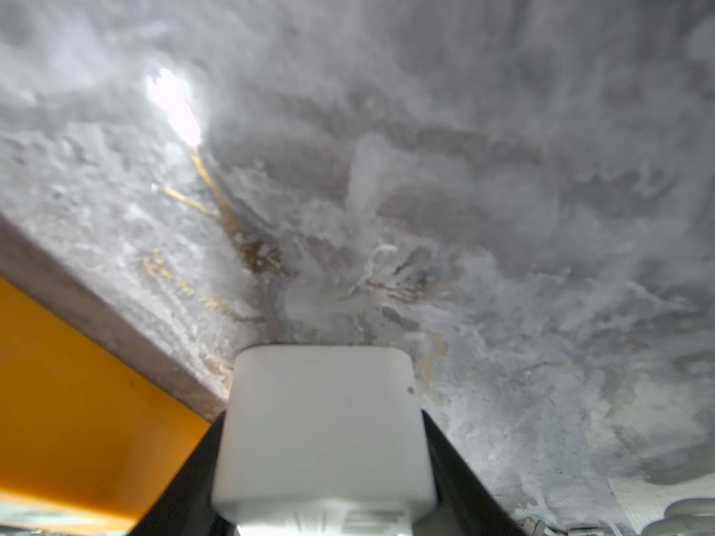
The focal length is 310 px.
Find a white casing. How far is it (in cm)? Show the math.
Location: (341, 426)
Opposite edges: (220, 446), (426, 446)
Size in the image = 426 - 220 = 206 px
Physical size ≈ 4.6 cm
Distance from the camera = focal length * physical size / size in the image = 310 * 4.6 / 206 = 6.9 cm
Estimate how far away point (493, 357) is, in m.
0.081
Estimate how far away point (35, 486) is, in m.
0.063
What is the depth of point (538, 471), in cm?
15.7
